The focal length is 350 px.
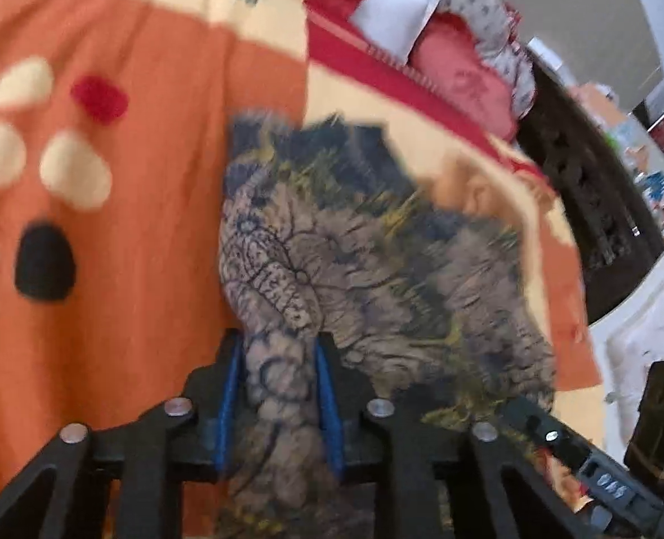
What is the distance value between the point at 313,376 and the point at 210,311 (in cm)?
4.8

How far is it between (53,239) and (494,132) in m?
0.891

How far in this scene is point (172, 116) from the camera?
13.8 centimetres

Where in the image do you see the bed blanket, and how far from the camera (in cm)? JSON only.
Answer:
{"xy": [66, 184], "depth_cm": 10.2}

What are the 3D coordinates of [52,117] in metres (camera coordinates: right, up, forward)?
(-0.118, 0.065, 0.101)

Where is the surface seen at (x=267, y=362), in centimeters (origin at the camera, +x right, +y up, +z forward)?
(-1.9, -2.8, 9.9)

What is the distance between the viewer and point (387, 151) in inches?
7.65

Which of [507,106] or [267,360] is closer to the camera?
[267,360]

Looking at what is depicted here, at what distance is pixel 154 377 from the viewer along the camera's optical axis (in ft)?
0.336

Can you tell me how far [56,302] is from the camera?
3.42 inches

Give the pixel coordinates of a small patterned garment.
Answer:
[347,229]

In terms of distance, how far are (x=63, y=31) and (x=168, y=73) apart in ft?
0.225

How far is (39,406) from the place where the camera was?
0.072 m

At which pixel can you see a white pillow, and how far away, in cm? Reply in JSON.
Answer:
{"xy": [395, 10], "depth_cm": 55.8}

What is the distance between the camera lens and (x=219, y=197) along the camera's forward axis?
0.141 m

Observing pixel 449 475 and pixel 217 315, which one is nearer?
pixel 449 475

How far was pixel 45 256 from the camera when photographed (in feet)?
0.289

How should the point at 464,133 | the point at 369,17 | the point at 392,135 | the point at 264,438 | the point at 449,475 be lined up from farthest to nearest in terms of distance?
the point at 369,17 → the point at 464,133 → the point at 392,135 → the point at 264,438 → the point at 449,475

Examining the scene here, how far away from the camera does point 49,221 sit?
9.3 cm

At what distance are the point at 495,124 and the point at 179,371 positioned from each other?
2.908 ft
